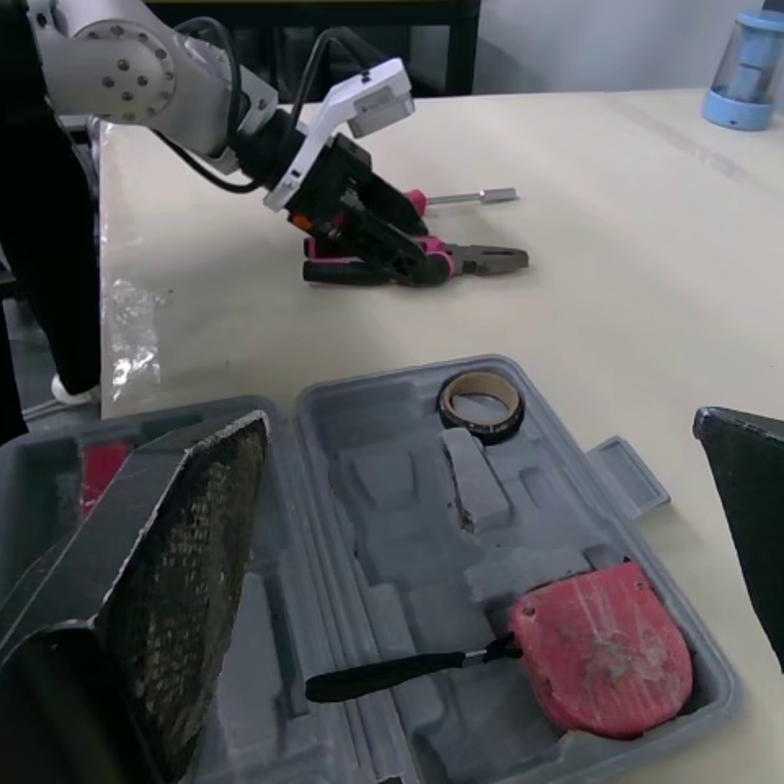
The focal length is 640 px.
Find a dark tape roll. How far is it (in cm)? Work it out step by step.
Pixel: (481, 383)
Edges: (443, 387), (520, 422)
Span in pixels = √((520 − 443)² + (422 − 387)²) = 85 px
True span ≈ 4.3 cm
Depth = focal length × true span / span in pixels = 640 × 4.3 / 85 = 32.4 cm
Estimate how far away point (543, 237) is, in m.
0.488
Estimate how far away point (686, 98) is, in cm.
80.9
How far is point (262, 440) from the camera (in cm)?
10.3
